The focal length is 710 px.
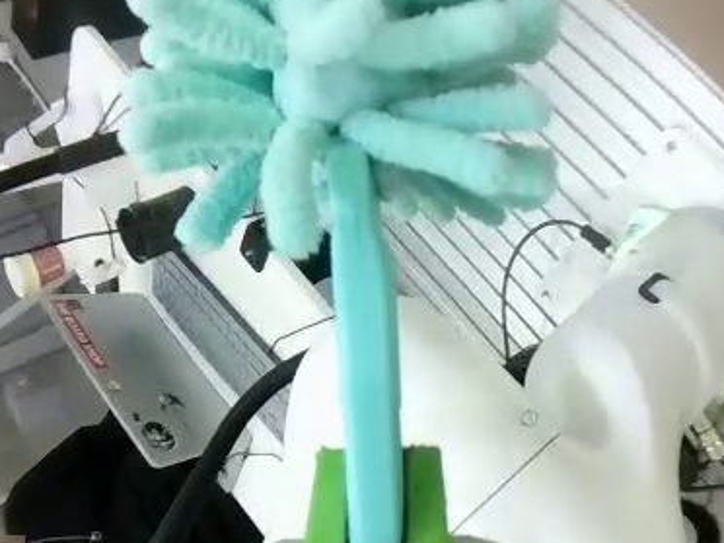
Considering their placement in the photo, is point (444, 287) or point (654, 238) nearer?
point (654, 238)

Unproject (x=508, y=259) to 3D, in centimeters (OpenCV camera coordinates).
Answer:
(15.4, -1.3, 72.6)

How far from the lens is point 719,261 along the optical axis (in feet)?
1.559

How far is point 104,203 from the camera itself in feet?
3.692

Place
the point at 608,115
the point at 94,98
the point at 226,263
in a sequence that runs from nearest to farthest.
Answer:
1. the point at 608,115
2. the point at 226,263
3. the point at 94,98

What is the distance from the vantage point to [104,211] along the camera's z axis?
113.5cm

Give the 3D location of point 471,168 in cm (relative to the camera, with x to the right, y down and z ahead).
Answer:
(1.9, -1.8, 11.8)

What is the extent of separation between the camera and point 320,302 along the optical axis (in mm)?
845

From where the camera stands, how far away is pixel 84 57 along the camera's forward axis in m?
1.043

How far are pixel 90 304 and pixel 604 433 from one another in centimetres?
89.5

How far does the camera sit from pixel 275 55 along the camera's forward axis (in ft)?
0.399

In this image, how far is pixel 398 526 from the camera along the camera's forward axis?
113 millimetres

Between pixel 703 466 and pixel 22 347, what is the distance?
3007mm

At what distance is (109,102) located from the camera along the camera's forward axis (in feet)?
3.301

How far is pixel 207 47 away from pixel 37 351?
3215 mm

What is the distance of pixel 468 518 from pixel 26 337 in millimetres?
3103

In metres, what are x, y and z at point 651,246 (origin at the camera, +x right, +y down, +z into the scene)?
(0.220, -0.022, 0.504)

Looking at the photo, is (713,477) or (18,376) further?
(18,376)

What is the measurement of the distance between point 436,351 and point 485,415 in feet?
0.126

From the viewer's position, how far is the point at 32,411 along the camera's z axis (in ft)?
9.228

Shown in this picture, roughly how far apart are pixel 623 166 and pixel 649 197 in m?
0.036

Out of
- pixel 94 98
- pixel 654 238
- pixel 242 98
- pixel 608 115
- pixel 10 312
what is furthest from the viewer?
pixel 10 312

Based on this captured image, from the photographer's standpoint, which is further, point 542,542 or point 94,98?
point 94,98
